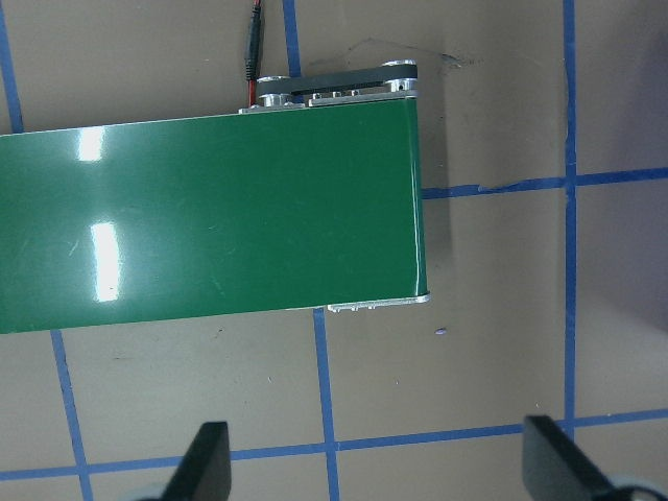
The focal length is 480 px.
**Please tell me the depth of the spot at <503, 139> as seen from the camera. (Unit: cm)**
Approximately 42.9 cm

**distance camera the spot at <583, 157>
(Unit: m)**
Approximately 0.433 m

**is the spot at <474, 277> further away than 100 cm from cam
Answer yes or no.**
No

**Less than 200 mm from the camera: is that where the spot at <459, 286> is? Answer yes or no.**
No

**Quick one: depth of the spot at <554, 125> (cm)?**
Approximately 42.8 cm

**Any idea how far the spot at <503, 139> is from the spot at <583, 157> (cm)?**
Approximately 7.6 cm

